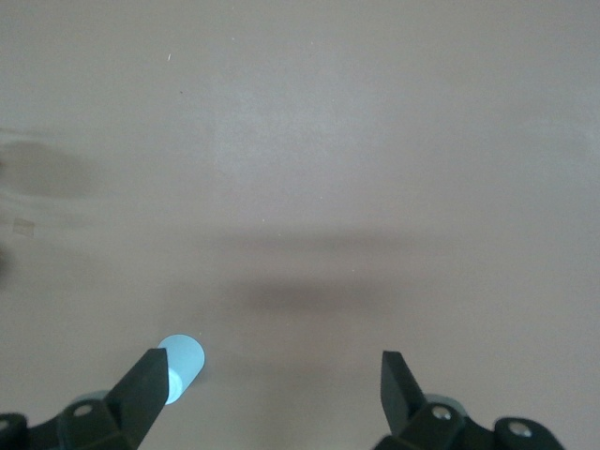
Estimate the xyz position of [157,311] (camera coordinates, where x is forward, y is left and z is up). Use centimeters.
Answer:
(55.6, 22.2, -13.1)

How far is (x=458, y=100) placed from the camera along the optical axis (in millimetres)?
519

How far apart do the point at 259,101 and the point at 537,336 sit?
56.6 centimetres

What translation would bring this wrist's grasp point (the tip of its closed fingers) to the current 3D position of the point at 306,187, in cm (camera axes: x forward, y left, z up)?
(36.9, -1.6, 11.6)

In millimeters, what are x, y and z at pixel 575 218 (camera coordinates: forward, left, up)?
(548, -416, 12)

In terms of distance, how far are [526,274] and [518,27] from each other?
14.22 inches

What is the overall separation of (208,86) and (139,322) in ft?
1.21

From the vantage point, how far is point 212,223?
21.16 inches

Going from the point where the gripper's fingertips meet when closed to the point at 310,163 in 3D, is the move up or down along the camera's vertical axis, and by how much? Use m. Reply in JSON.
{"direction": "up", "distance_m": 0.151}

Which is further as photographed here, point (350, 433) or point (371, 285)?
point (350, 433)

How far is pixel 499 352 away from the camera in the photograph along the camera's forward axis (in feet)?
1.90

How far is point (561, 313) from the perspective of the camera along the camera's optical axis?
0.57 meters

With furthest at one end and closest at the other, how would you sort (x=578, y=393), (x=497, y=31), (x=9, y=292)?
(x=578, y=393), (x=9, y=292), (x=497, y=31)

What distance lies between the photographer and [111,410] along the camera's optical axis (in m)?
0.11

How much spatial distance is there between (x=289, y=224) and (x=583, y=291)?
0.47 metres

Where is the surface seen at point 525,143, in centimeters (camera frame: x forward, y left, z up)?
(53.0, -32.9, 12.2)

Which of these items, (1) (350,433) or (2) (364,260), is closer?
(2) (364,260)

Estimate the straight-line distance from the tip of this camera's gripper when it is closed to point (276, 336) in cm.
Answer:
41.9

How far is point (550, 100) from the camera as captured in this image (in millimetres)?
522

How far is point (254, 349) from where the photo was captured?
0.57 metres

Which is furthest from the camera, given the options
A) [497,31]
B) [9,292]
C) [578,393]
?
[578,393]

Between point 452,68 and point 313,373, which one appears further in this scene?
point 313,373

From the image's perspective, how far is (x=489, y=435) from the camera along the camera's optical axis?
0.330 ft

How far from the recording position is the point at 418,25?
1.649 ft

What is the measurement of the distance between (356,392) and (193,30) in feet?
1.95

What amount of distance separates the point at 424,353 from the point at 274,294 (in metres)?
0.26

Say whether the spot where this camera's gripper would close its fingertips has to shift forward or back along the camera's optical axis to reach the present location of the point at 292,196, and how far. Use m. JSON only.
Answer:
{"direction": "forward", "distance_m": 0.370}
